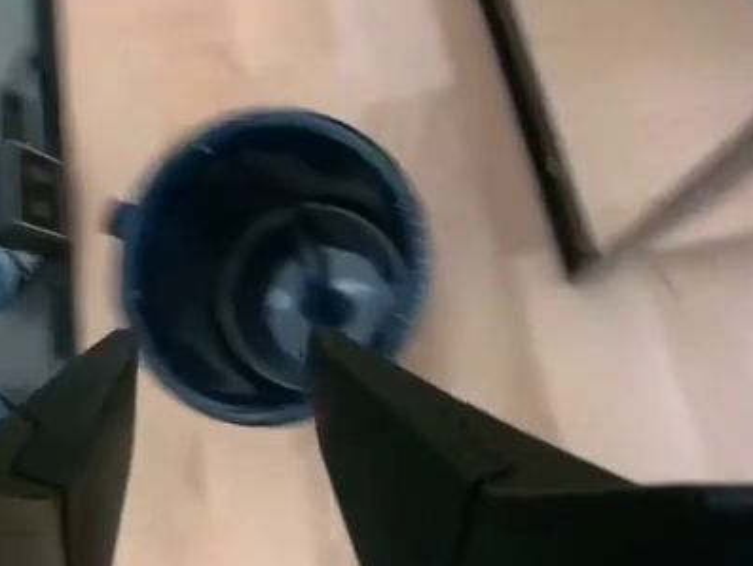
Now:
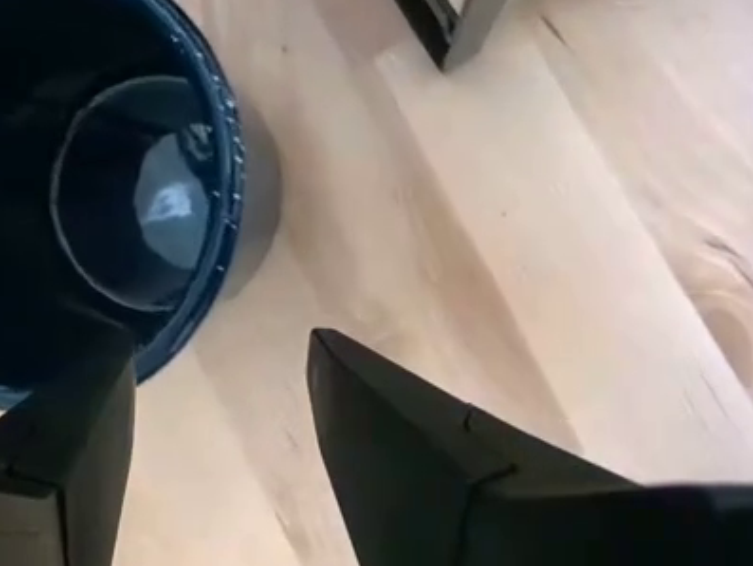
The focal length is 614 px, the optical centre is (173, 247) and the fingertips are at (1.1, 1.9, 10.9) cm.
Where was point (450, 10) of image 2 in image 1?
[594, 246]
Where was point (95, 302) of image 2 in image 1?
[229, 358]
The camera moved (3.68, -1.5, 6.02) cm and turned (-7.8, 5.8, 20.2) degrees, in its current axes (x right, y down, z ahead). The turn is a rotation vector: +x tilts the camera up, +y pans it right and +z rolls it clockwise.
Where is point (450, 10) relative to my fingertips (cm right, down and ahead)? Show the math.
Match in image 1: (594, 246)
Lens distortion: small, but the point shifts too little to triangulate reliably
Estimated depth ≈ 14.2 cm
Right of the camera = (x − centre x) × depth ÷ focal length = (450 − 173) × 14.2 ÷ 614 = 6.4 cm
Down from the camera = (y − centre y) × depth ÷ focal length = (10 − 247) × 14.2 ÷ 614 = -5.5 cm
Offset = (right, down, depth) − fingertips = (6.4, -5.5, 14.2) − (1.1, 1.9, 10.9) = (5.3, -7.4, 3.3) cm
Between the fingers? no
